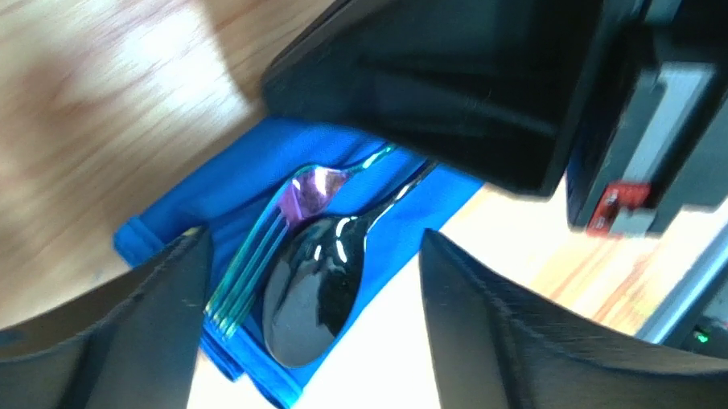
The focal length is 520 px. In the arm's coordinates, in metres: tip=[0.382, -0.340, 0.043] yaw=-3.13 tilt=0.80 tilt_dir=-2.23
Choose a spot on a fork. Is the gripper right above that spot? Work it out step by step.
Fork: pixel (305, 194)
Where the gripper would land: (297, 232)
Error right in the picture ~ 0.005 m
Error up in the picture ~ 0.010 m
Picture right, in the arm's axes = (cos(yaw), sin(yaw)) = (cos(-3.13), sin(-3.13)) = (-1.000, -0.012)
Picture up, in the arm's axes = (-sin(yaw), cos(yaw)) = (0.012, -1.000)
Move = error right * picture right + error up * picture up = 0.005 * (-1.000, -0.012) + 0.010 * (0.012, -1.000) = (-0.005, -0.010) m
New position = tip + move = (0.382, -0.340) + (-0.005, -0.010) = (0.377, -0.350) m
Distance to move = sqrt((-0.005)**2 + (-0.010)**2) = 0.011 m
Lined up (within 0.02 m)? 0.011 < 0.02, so yes
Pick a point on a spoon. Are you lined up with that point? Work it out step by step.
Spoon: pixel (312, 287)
Where the gripper would land: (297, 232)
Error right in the picture ~ 0.002 m
Error up in the picture ~ -0.017 m
Picture right, in the arm's axes = (cos(yaw), sin(yaw)) = (cos(-3.13), sin(-3.13)) = (-1.000, -0.012)
Picture up, in the arm's axes = (-sin(yaw), cos(yaw)) = (0.012, -1.000)
Move = error right * picture right + error up * picture up = 0.002 * (-1.000, -0.012) + (-0.017) * (0.012, -1.000) = (-0.002, 0.017) m
New position = tip + move = (0.382, -0.340) + (-0.002, 0.017) = (0.380, -0.323) m
Distance to move = sqrt((-0.002)**2 + 0.017**2) = 0.017 m
Lined up (within 0.02 m)? 0.017 < 0.02, so yes
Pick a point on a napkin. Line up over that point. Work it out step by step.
Napkin: pixel (219, 198)
Where the gripper would land: (297, 232)
Error right in the picture ~ -0.021 m
Error up in the picture ~ 0.011 m
Picture right, in the arm's axes = (cos(yaw), sin(yaw)) = (cos(-3.13), sin(-3.13)) = (-1.000, -0.012)
Picture up, in the arm's axes = (-sin(yaw), cos(yaw)) = (0.012, -1.000)
Move = error right * picture right + error up * picture up = -0.021 * (-1.000, -0.012) + 0.011 * (0.012, -1.000) = (0.021, -0.011) m
New position = tip + move = (0.382, -0.340) + (0.021, -0.011) = (0.403, -0.351) m
Distance to move = sqrt(0.021**2 + (-0.011)**2) = 0.024 m
Lined up to begin with (within 0.02 m)? 0.024 >= 0.02, so no
